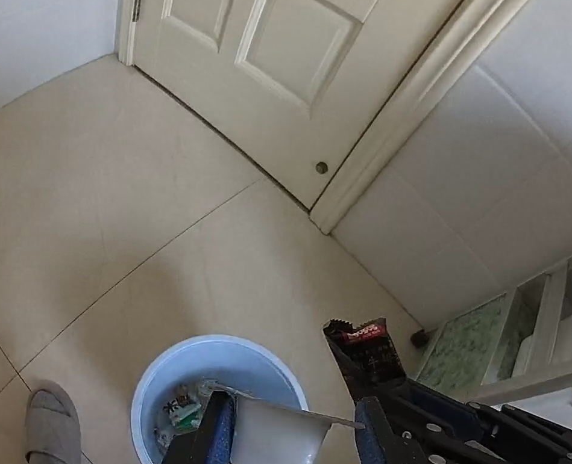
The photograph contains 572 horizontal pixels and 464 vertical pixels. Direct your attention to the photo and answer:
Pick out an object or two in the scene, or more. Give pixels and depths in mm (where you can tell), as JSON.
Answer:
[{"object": "white plastic cup", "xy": [276, 438], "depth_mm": 101}, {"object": "white door", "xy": [267, 11]}, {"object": "pale tiled floor", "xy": [147, 227]}, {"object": "light blue trash bin", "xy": [165, 372]}]

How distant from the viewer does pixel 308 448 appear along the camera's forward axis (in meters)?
0.10

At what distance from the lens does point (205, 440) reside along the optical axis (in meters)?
0.08

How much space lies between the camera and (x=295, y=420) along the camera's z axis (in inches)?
3.98

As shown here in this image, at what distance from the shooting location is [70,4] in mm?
677
